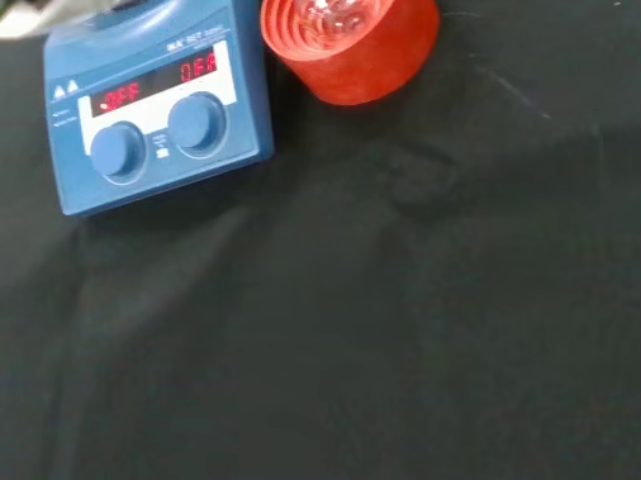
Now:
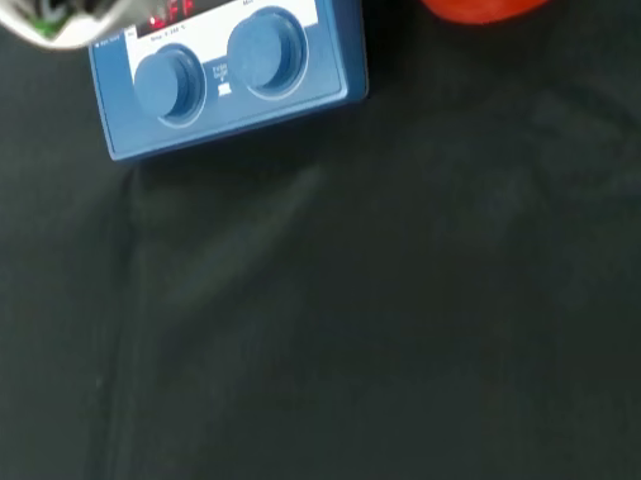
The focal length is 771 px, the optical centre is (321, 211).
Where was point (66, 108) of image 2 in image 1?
[18, 183]
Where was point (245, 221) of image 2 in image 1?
[176, 255]
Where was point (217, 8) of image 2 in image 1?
[157, 93]
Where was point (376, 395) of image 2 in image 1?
[282, 369]
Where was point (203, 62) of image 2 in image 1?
[145, 134]
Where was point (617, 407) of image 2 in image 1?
[447, 348]
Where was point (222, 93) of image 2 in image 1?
[160, 156]
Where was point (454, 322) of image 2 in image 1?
[338, 308]
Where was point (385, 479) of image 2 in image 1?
[289, 428]
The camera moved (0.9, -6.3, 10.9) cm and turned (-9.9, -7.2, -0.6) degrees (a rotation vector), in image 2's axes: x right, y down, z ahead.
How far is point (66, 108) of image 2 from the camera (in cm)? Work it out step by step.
Match in image 1: (18, 183)
Lens distortion: small
Without the rotation = (18, 183) rotated by (9.9, 7.2, 0.6) degrees = (121, 48)
Parallax in y = 48 - 108 = -60 px
Pixels from centre = 48 - 211 = -163 px
Depth = (focal length * move down - pixels from centre * move ahead) / parallax = (771 * (-6.3) - (-163) * 10.9) / (-60) = (-4857.3 - (-1776.7)) / (-60) = -3080.6 / (-60) = 51.3 cm
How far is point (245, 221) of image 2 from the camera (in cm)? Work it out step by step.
Match in image 1: (176, 255)
Lens distortion: small
Without the rotation = (176, 255) rotated by (9.9, 7.2, 0.6) degrees = (274, 121)
Parallax in y = 121 - 221 = -100 px
Pixels from centre = 121 - 211 = -90 px
Depth = (focal length * move down - pixels from centre * move ahead) / parallax = (771 * (-6.3) - (-90) * 10.9) / (-100) = (-4857.3 - (-981)) / (-100) = -3876.3 / (-100) = 38.8 cm
